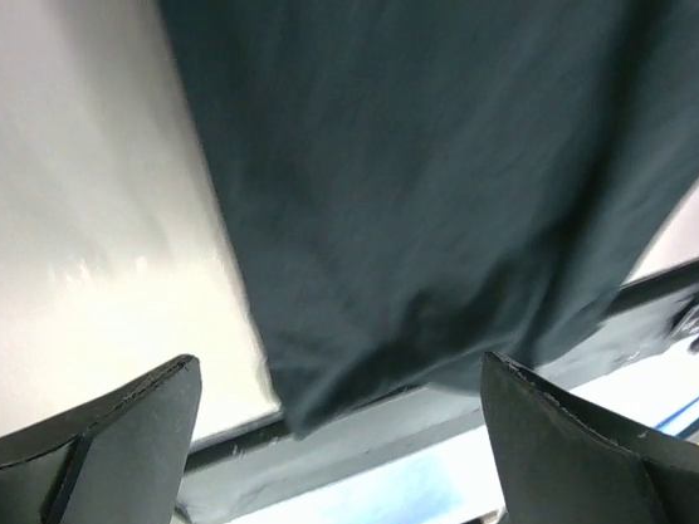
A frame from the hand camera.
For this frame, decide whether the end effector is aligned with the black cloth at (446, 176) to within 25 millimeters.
No
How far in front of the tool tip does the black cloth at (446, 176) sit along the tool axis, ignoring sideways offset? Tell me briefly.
Something like 70 millimeters.
